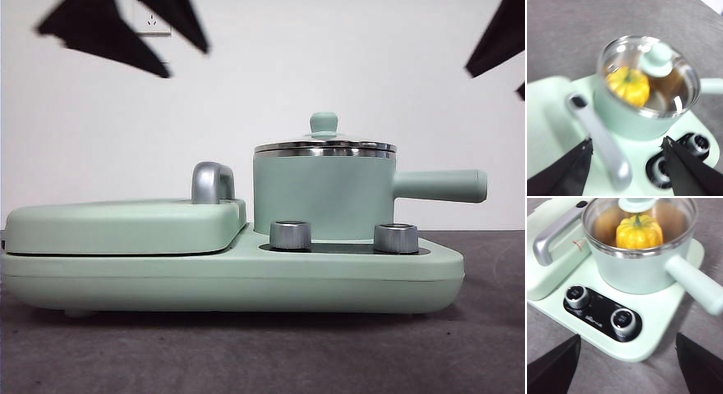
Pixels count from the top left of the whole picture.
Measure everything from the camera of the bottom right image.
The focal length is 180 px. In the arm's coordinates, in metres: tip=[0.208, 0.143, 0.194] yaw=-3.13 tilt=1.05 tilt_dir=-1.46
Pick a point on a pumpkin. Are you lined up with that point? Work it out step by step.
Pumpkin: pixel (639, 231)
Spot straight below the gripper: (646, 393)
Error right in the image ≈ 0.008 m (measured in the arm's xy plane; from this camera angle, the point appears left of the landing spot)
Error up in the image ≈ 0.207 m
Image right, in the arm's axes = (cos(yaw), sin(yaw)) = (cos(-3.13), sin(-3.13)) = (-1.000, -0.012)
Image up, in the arm's axes = (-sin(yaw), cos(yaw)) = (0.012, -1.000)
Move = error right × image right + error up × image up = 0.008 × (-1.000, -0.012) + 0.207 × (0.012, -1.000) = (-0.006, -0.207) m
Target = tip + move = (0.208, 0.143) + (-0.006, -0.207) = (0.202, -0.064) m
Length of the move = √((-0.006)² + (-0.207)²) = 0.207 m
Lined up (within 0.02 m)? 0.207 ≥ 0.02, so no
